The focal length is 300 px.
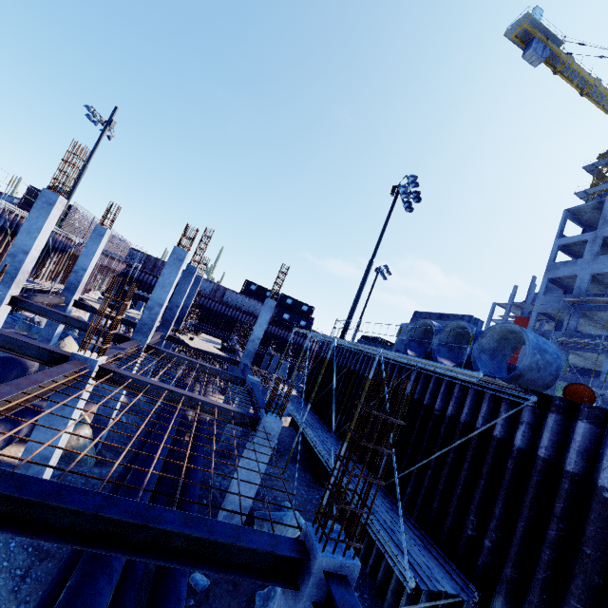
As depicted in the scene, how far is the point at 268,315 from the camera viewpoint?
18578 millimetres

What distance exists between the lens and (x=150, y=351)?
38.7ft

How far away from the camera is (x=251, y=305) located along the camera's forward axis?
45156 millimetres

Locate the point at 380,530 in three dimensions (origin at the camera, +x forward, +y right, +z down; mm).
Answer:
(6680, 1680, 4978)

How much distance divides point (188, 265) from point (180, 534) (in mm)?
15658

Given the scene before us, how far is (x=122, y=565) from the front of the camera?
5.15 meters

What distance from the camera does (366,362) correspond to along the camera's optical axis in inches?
536

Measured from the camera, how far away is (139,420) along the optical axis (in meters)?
16.1

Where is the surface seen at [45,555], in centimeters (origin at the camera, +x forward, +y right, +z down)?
(666, -567, 551)

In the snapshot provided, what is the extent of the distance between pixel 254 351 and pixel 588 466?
1527cm

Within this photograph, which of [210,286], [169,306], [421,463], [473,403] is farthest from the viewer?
[210,286]

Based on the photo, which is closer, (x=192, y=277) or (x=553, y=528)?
(x=553, y=528)

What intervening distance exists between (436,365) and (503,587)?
14.1ft

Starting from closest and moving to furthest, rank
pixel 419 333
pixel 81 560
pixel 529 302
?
pixel 81 560 → pixel 419 333 → pixel 529 302

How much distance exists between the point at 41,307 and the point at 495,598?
51.8 feet

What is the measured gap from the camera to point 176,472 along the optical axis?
1088 cm

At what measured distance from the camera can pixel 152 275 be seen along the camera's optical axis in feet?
130

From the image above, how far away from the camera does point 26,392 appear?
5234mm

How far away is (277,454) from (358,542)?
1203 cm

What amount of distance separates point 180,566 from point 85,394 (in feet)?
19.3

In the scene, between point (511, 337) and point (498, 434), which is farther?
point (511, 337)

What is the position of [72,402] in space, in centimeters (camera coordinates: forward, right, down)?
(730, -556, 236)

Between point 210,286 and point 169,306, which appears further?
point 210,286
